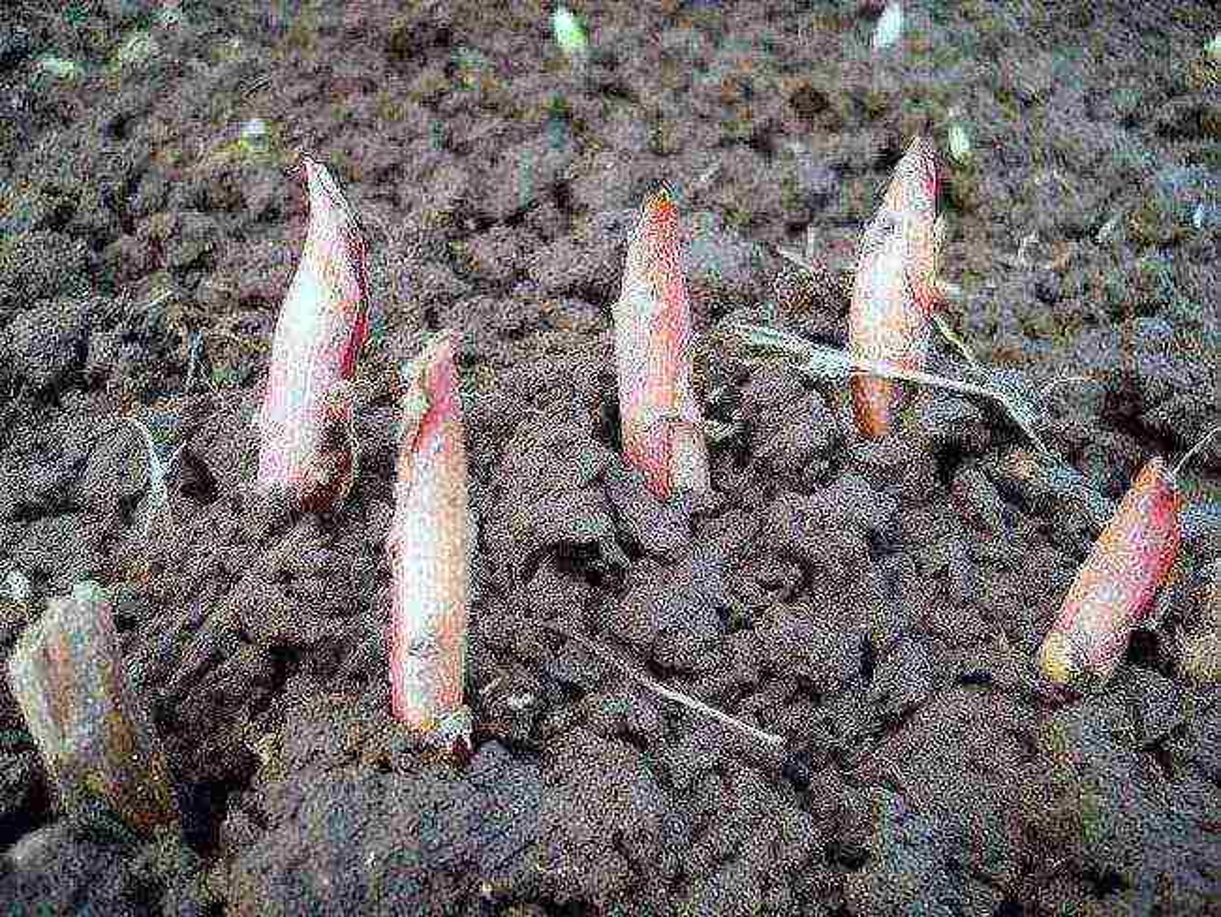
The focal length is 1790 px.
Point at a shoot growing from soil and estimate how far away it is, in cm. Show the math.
Location: (431, 551)
Endpoints: (434, 743), (442, 333)
Span in pixels = √((442 − 434)² + (743 − 333)²) = 410 px
Real span ≈ 6.1 cm
Distance from the camera = focal length × real span / span in pixels = 1790 × 6.1 / 410 = 26.6 cm
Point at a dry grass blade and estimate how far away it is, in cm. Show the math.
Location: (859, 365)
Endpoints: (724, 327), (1035, 418)
Span in pixels = √((1035 − 724)² + (418 − 327)²) = 324 px
Real span ≈ 5.9 cm
Distance from the camera = focal length × real span / span in pixels = 1790 × 5.9 / 324 = 32.6 cm
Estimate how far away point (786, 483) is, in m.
0.32
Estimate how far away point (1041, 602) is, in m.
0.30
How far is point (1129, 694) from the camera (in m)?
0.29
